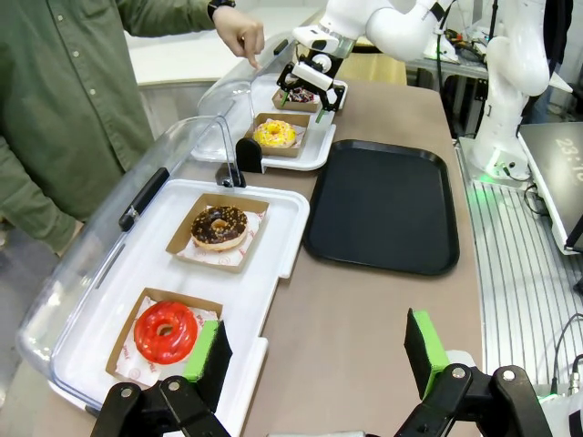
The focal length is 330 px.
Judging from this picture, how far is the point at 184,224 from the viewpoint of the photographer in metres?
0.539

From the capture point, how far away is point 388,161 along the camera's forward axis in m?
0.681

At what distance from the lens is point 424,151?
2.232 ft

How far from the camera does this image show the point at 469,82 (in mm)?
1872

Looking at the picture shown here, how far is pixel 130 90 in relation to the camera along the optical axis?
572 millimetres

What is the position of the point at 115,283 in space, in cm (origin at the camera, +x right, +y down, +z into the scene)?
(-30.6, 8.0, 49.0)

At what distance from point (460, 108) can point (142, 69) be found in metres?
2.098

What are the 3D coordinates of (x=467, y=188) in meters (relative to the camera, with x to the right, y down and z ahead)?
(0.475, -0.134, 0.832)

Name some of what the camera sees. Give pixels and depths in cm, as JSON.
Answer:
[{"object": "red-iced donut", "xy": [166, 330], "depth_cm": 40.7}]

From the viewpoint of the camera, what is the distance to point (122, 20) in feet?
1.735

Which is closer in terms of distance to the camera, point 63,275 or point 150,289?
point 63,275

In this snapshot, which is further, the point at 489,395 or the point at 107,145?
the point at 107,145

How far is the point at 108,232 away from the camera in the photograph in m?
0.309

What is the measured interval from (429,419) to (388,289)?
40.7 centimetres

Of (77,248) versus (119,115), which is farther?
(119,115)

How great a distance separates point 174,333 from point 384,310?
0.949ft

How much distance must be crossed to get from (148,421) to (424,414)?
0.087 meters

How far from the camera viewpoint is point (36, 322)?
0.254m
